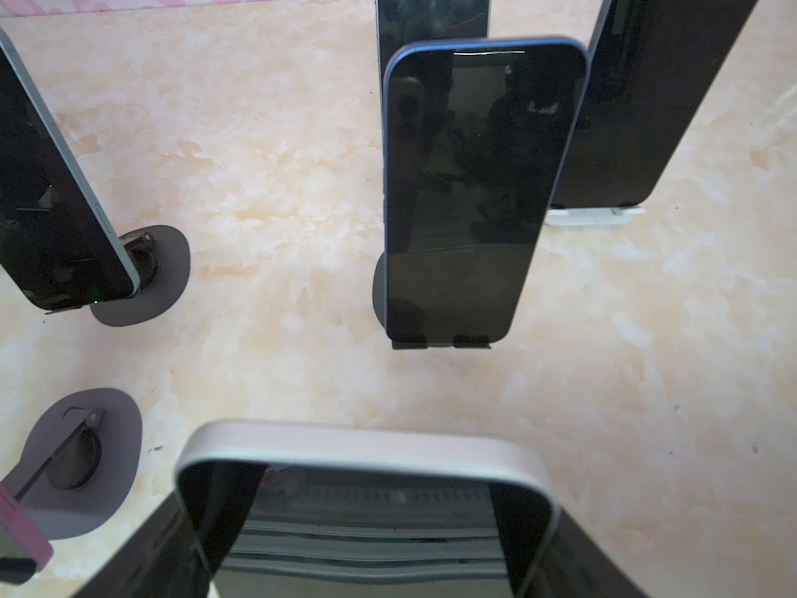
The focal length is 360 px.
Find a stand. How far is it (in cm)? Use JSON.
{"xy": [158, 247], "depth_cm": 30.3}
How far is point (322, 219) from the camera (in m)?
0.301
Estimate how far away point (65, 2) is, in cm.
50.6
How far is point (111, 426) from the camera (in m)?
0.245
